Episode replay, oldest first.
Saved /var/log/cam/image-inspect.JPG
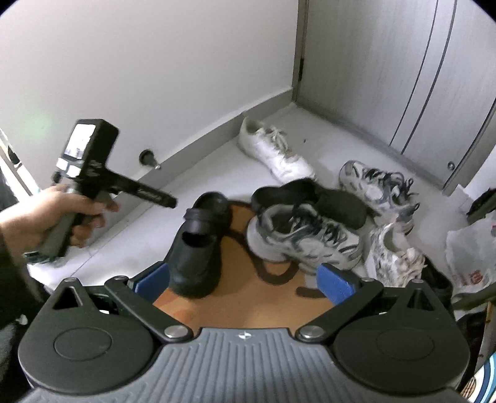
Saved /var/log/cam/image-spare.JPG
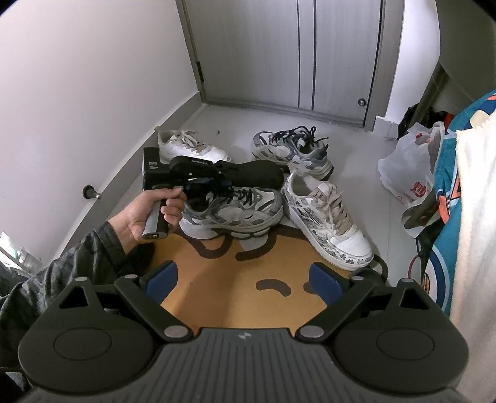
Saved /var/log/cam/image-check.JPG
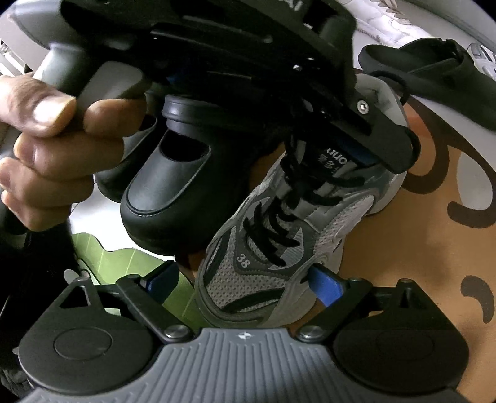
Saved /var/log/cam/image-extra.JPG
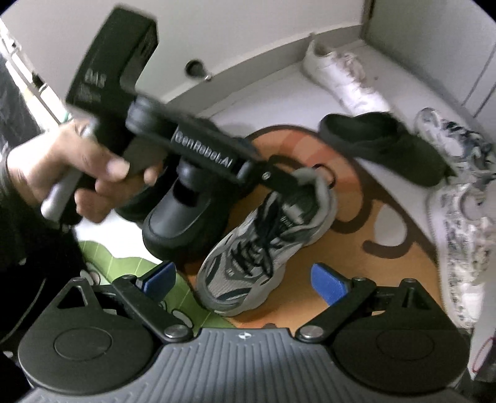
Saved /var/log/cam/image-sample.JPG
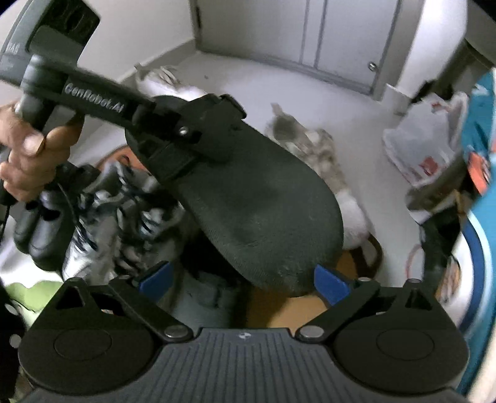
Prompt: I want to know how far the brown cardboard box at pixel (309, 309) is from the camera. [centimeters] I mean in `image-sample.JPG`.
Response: It's roughly 33.2 cm from the lens.

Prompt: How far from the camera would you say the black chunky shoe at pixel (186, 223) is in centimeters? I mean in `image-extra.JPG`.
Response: Around 32.5 cm.

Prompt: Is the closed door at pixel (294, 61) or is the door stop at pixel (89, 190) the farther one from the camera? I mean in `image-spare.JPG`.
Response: The closed door is the more distant one.

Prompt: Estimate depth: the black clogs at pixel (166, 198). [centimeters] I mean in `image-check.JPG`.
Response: Depth: 20.2 cm.

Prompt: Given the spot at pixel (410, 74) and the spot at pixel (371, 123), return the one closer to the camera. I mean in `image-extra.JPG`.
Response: The spot at pixel (371, 123) is the nearer one.

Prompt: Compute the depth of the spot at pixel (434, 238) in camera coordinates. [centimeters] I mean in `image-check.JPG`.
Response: Approximately 17.9 cm.

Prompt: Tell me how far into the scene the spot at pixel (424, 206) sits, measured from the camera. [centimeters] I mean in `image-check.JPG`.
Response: Approximately 19.3 cm.

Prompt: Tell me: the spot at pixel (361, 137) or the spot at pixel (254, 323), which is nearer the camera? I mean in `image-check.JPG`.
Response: It's the spot at pixel (361, 137).

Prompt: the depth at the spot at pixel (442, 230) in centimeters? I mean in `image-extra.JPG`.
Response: It's 30.8 cm away.

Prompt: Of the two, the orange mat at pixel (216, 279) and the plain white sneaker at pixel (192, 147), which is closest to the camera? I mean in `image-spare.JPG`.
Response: Pretty sure it's the orange mat.

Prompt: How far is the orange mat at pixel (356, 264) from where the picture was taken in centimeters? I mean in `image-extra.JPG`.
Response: Close to 34.3 cm.

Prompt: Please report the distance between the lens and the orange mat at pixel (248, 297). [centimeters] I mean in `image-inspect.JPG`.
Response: The depth is 44.9 cm.

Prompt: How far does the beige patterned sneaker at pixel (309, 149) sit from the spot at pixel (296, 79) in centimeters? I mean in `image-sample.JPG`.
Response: About 44.8 cm.

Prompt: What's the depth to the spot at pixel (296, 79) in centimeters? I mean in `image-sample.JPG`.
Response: 65.5 cm or so.

